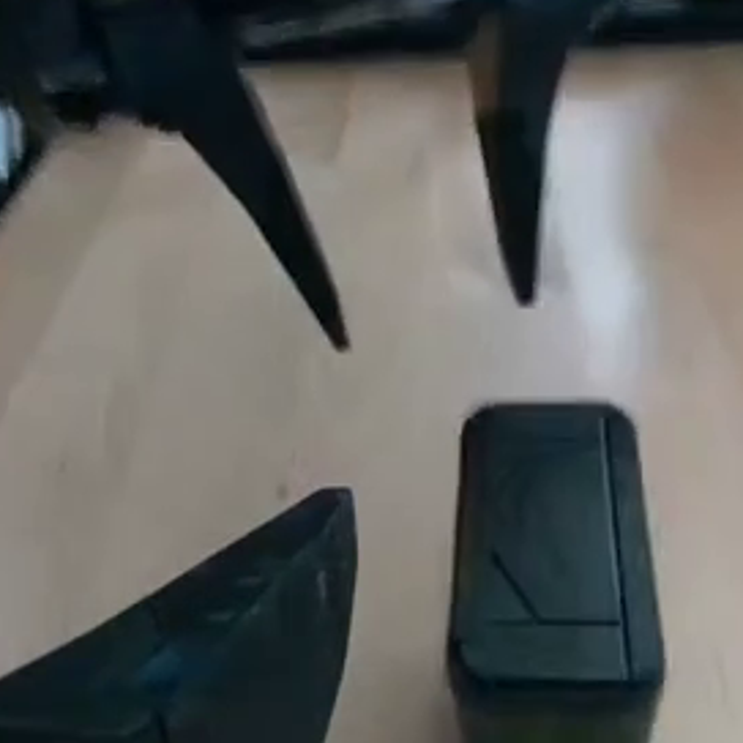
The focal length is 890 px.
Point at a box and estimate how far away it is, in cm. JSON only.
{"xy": [555, 575], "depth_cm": 12.5}
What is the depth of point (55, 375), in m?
0.30
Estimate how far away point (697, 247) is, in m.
0.34
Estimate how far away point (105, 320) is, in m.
0.32
